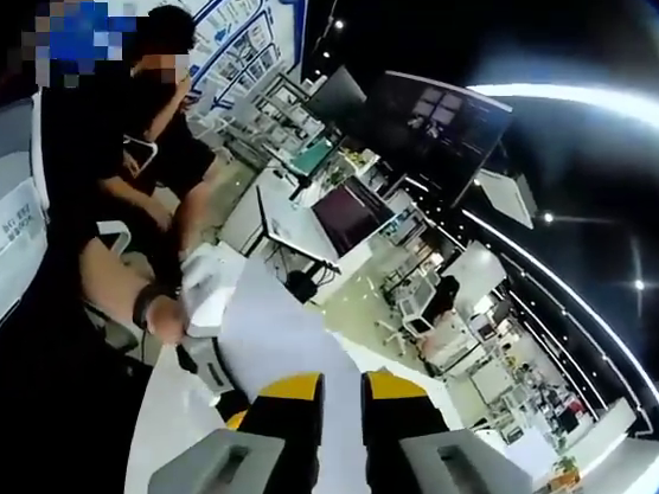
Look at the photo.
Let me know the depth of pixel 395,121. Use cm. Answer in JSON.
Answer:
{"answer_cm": 78.3}
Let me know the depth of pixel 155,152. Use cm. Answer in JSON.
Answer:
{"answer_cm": 103.4}
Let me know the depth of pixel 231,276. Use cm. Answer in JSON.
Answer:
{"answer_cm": 21.5}
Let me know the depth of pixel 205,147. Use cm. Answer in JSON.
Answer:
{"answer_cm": 155.4}
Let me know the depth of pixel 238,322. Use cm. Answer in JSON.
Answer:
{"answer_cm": 20.2}
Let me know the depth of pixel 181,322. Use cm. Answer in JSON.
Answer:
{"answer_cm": 21.1}
